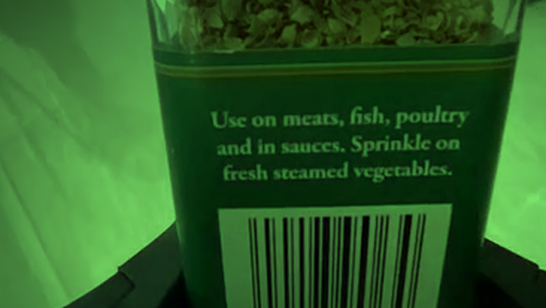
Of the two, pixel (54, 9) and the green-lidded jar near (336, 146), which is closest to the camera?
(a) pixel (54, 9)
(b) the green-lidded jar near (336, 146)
b
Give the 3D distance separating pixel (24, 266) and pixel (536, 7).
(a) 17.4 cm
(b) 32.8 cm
b
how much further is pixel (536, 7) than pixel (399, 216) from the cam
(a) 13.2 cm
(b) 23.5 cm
b
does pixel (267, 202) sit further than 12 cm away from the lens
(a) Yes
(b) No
b
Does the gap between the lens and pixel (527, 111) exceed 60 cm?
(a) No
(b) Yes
a
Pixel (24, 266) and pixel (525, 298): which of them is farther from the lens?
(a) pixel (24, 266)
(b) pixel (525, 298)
a
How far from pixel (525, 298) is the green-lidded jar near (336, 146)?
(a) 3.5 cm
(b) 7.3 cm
a
